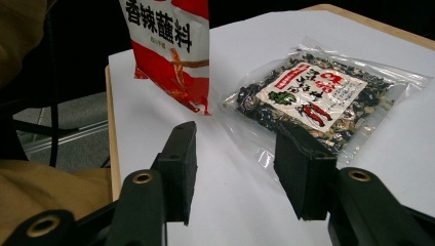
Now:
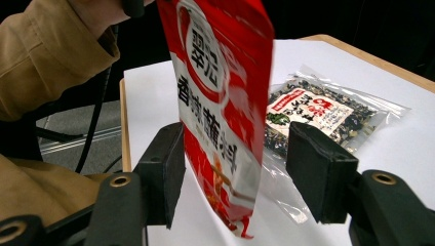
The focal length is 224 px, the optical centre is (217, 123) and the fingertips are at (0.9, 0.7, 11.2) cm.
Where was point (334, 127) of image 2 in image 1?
[347, 104]
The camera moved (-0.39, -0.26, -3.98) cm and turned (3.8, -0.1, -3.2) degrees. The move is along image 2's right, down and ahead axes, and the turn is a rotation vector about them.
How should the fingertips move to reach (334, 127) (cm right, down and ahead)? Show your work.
Match in image 1: (347, 104)
Lens distortion: small
Corrected for the turn = (347, 104) rotated by (-3.8, 0.1, 3.2) degrees = (348, 126)
Disparity in x = 348 - 334 = 14 px
Pixels from centre = 348 - 217 = 131 px
Depth = (focal length * move right - pixels from centre * move ahead) / disparity = (224 * (-0.39) - 131 * (-3.98)) / 14 = (-87.36 - (-521.38)) / 14 = 434.02 / 14 = 31.0 cm
Right of the camera ~ 16.4 cm
Down from the camera ~ 0.6 cm
From the fingertips = (right, down, depth) - fingertips = (16.4, 0.6, 31.0) - (0.9, 0.7, 11.2) = (15.5, -0.1, 19.8) cm
Between the fingers? no
